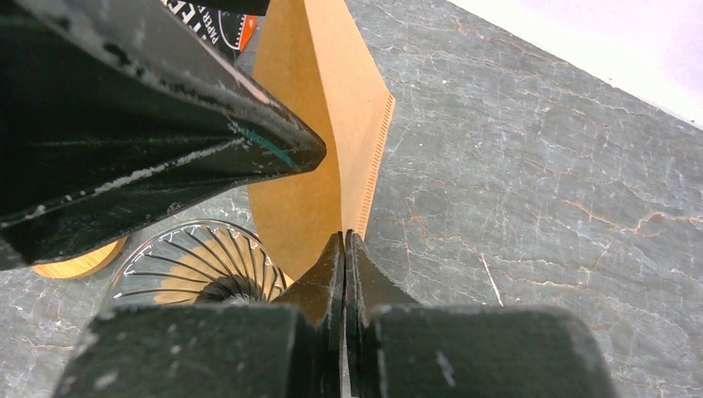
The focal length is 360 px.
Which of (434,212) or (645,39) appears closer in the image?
(434,212)

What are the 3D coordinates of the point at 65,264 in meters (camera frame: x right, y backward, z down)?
(-0.272, -0.339, 0.061)

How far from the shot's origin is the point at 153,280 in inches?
8.97

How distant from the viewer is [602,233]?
1.248ft

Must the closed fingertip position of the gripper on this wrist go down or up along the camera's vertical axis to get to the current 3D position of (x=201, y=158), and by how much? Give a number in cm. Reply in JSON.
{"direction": "up", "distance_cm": 2.6}

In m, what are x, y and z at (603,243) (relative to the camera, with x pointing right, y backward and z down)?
(0.269, -0.377, 0.046)

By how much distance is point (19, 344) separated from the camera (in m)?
0.336

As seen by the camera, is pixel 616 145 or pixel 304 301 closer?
pixel 304 301

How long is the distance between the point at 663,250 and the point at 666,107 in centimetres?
18.8

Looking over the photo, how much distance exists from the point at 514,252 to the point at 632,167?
0.182 meters

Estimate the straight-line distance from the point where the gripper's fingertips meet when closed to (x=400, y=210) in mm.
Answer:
244

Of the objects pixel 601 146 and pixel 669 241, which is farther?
pixel 601 146

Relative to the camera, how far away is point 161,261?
8.97 inches

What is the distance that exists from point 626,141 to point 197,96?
1.662 feet

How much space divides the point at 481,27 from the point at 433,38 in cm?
7.0

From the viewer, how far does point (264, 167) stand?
100 millimetres

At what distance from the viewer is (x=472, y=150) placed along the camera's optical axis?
41.3 cm

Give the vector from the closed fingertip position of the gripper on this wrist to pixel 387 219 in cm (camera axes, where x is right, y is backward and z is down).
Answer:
(4.2, -23.4, 0.4)

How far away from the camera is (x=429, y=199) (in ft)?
1.285

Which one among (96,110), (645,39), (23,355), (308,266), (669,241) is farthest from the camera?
(645,39)

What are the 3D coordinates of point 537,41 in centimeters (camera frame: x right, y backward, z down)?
(24.8, -47.0, -20.9)

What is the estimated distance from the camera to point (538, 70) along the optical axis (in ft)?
1.494

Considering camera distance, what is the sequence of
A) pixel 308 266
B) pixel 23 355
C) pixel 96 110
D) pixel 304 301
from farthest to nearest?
pixel 23 355
pixel 308 266
pixel 304 301
pixel 96 110

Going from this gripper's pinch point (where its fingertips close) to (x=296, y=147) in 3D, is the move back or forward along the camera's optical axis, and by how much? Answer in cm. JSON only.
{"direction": "back", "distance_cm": 5.2}

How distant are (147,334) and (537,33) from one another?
564 millimetres

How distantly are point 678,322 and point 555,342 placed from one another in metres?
0.453

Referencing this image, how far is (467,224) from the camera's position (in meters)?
0.382
